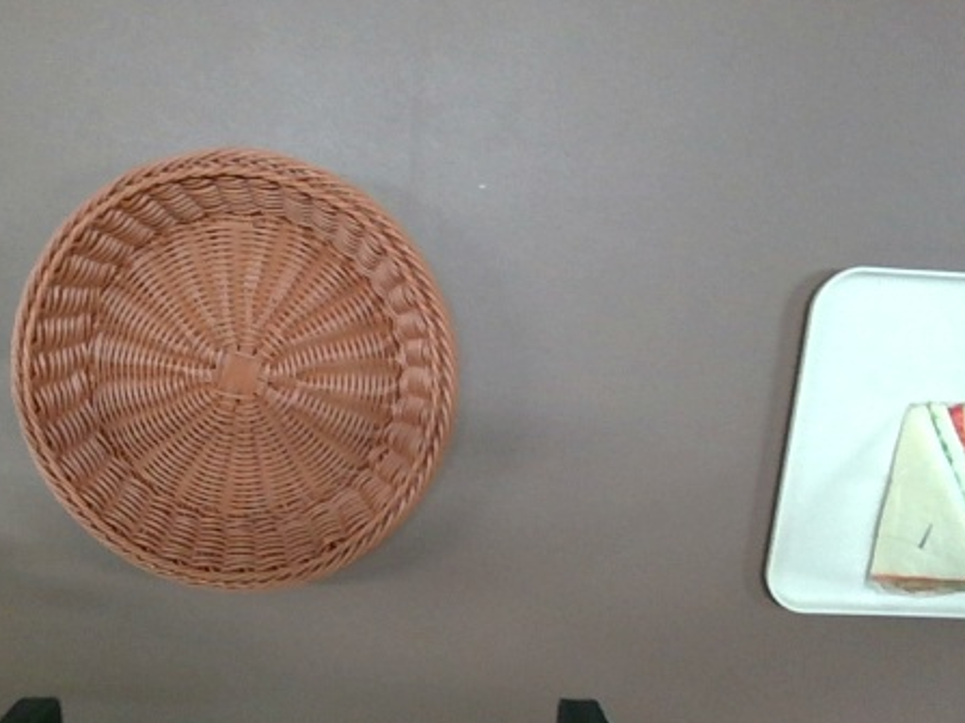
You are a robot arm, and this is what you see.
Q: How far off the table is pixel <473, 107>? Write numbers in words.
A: Zero inches.
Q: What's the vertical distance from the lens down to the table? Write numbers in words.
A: Twenty-four inches.
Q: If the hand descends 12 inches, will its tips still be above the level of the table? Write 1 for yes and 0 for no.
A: 1.
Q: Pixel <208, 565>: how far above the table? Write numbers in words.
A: Two inches.
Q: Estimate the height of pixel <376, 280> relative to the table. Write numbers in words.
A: One inch.
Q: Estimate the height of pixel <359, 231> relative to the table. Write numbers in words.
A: Two inches.
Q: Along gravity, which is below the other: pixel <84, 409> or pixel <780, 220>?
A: Pixel <780, 220>.
